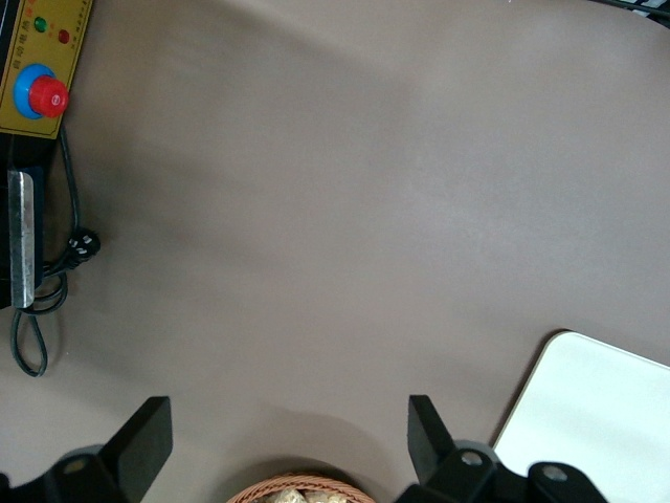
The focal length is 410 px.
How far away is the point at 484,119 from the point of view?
0.477 m

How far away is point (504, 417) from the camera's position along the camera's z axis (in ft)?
1.783

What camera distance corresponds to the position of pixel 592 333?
51.6cm

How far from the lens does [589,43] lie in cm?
46.1

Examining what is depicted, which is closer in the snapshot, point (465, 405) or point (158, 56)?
point (158, 56)

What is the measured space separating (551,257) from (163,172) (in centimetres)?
49.1

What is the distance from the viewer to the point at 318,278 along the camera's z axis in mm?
516

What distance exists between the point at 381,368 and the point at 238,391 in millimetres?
196

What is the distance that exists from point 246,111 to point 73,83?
8.12 inches

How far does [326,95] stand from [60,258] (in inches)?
15.09

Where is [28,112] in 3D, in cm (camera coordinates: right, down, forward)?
(-32.2, -15.0, 42.0)

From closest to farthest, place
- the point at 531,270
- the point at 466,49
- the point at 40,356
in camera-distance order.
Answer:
the point at 466,49
the point at 531,270
the point at 40,356

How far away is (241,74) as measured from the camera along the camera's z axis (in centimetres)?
47.8

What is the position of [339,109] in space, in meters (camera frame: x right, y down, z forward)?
(0.002, -0.175, 0.482)

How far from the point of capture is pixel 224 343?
0.536 meters

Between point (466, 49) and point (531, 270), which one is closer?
point (466, 49)

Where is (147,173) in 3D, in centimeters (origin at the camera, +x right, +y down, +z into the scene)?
(-23.5, -10.3, 49.8)

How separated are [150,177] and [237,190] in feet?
0.357

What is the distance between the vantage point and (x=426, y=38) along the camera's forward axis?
1.520 feet

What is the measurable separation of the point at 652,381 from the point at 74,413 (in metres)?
0.781

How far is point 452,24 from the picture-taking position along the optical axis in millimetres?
460

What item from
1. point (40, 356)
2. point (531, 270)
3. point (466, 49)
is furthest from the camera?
point (40, 356)
